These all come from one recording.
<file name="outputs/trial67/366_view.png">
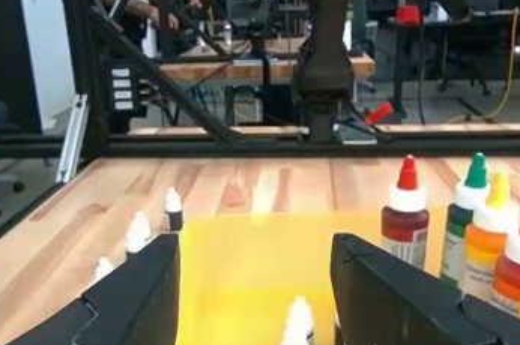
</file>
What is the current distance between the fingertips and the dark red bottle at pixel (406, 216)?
About 28.7 centimeters
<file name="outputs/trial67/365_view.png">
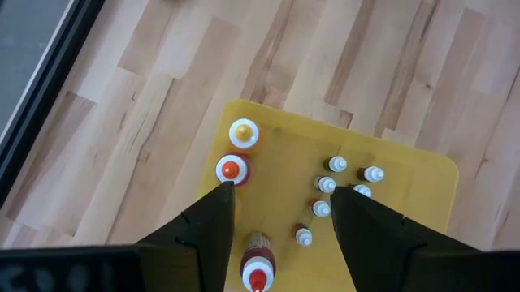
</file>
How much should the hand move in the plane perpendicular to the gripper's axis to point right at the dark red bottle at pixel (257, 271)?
1.4 centimeters left, 12.2 centimeters down
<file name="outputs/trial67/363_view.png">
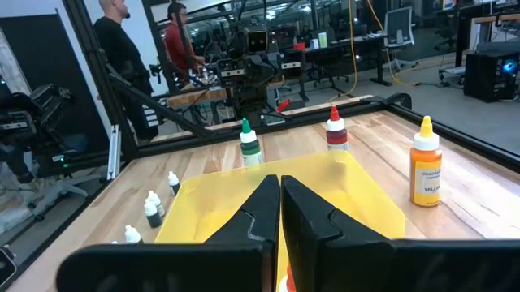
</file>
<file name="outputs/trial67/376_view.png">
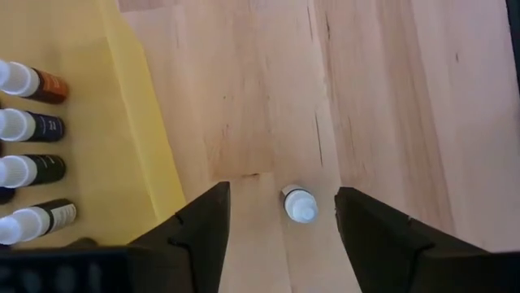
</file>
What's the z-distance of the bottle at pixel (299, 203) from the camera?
About 14.4 centimeters
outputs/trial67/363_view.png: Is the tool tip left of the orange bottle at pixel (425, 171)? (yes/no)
Yes
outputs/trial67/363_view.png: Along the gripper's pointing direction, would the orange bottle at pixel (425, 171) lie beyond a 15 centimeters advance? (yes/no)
Yes
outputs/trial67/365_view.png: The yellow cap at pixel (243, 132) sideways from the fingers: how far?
2.7 centimeters left
